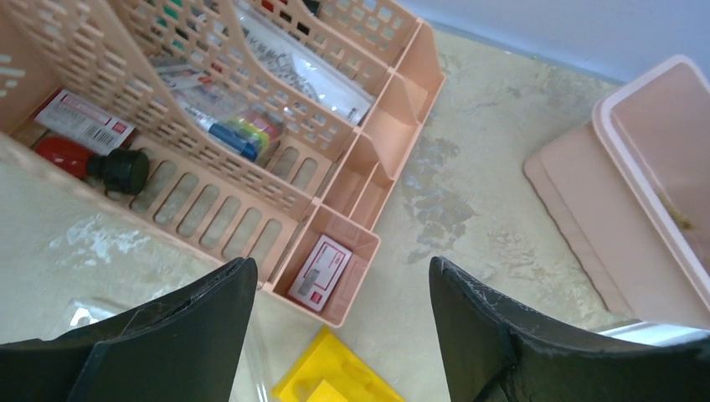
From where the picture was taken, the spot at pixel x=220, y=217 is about 358mm away.
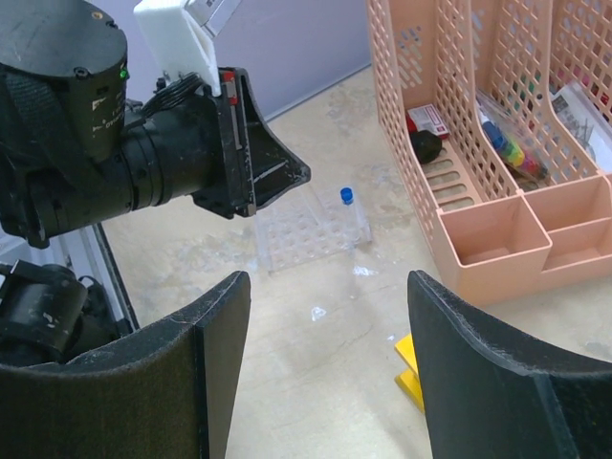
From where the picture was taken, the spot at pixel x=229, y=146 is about 268mm away.
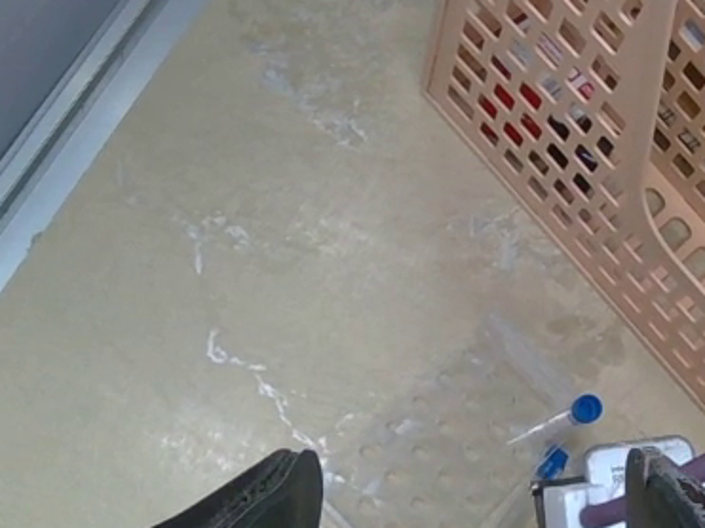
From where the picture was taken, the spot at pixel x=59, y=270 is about 458mm away.
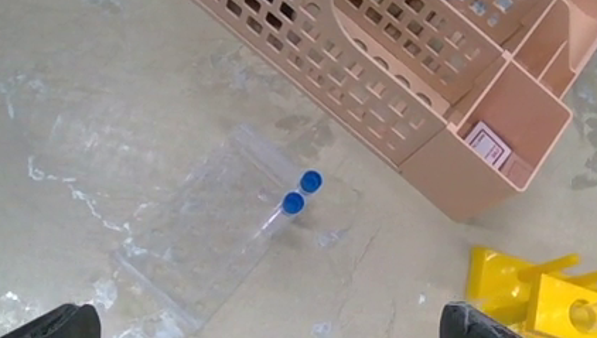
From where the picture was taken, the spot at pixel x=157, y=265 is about 422mm away.
